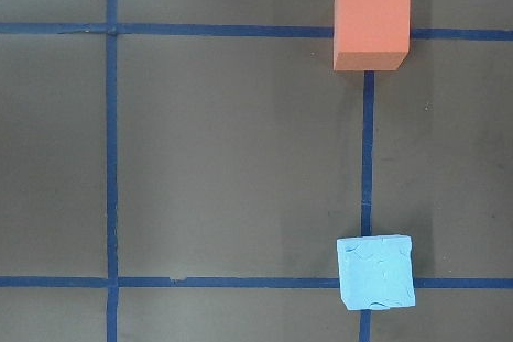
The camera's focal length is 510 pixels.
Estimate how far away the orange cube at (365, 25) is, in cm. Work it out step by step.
Physical span ≈ 6.3 cm
Opposite edges: (334, 25), (410, 25)
Span in the image = 410 - 334 = 76 px
Distance from the camera = focal length * physical span / span in the image = 510 * 6.3 / 76 = 42.3 cm
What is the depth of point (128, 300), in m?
0.50
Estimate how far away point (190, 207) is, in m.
0.49
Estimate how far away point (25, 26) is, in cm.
47.5
